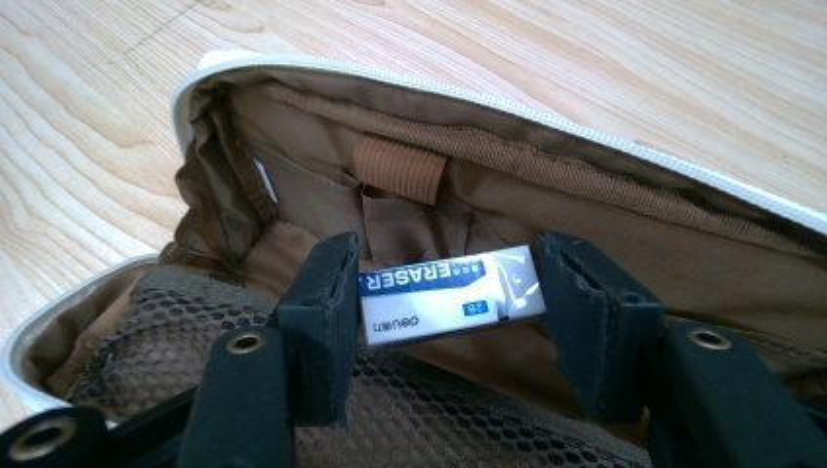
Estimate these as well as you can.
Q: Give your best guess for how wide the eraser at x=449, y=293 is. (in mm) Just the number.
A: 14
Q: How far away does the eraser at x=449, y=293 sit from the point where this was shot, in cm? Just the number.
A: 8.7
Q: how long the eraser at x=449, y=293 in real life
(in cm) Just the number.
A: 3.7
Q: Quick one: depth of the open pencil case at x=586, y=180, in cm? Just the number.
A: 10.0
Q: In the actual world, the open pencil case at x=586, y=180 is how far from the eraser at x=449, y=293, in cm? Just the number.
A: 4.3
